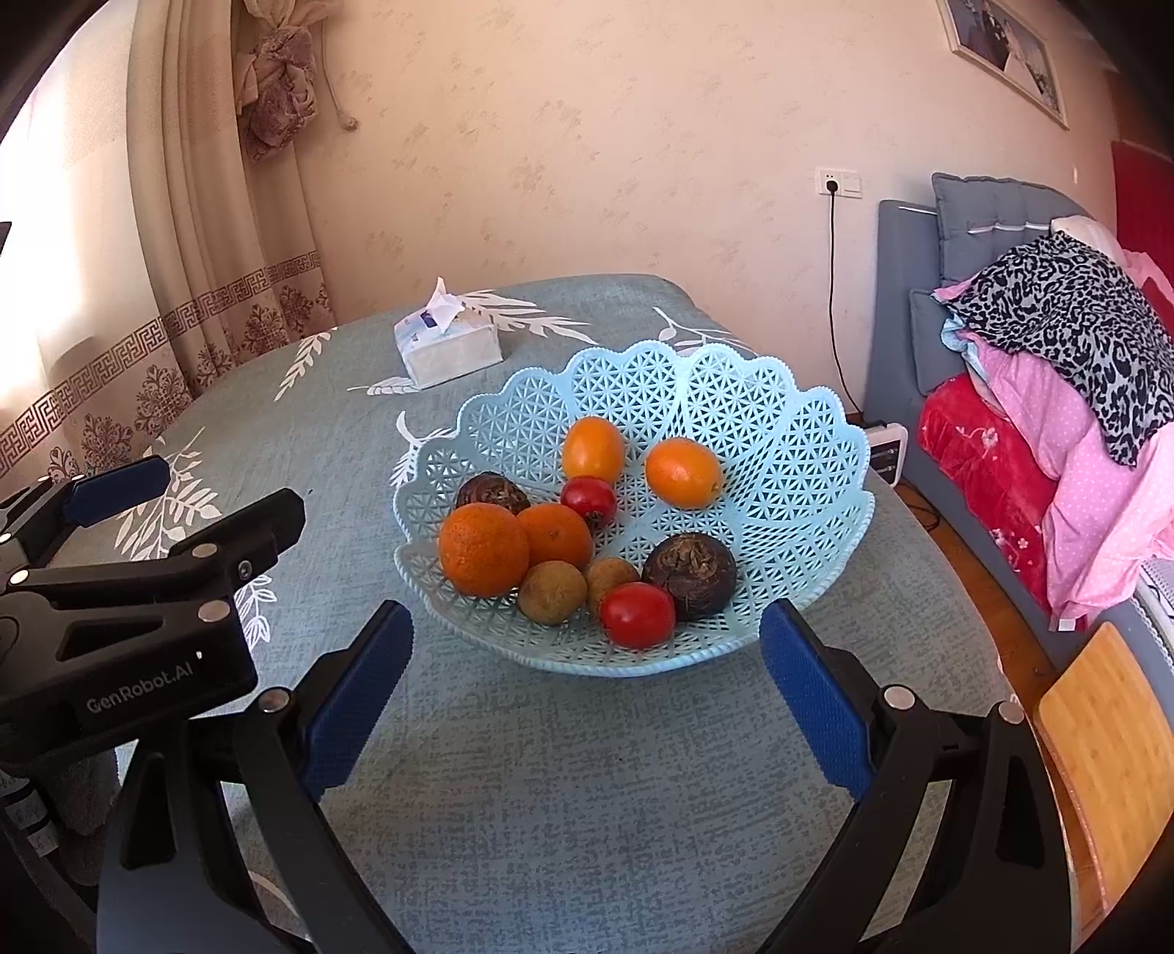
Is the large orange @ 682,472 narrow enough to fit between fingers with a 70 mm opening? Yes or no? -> yes
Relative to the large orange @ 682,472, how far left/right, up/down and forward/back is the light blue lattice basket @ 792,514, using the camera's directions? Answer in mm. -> right 50 mm, down 20 mm and back 21 mm
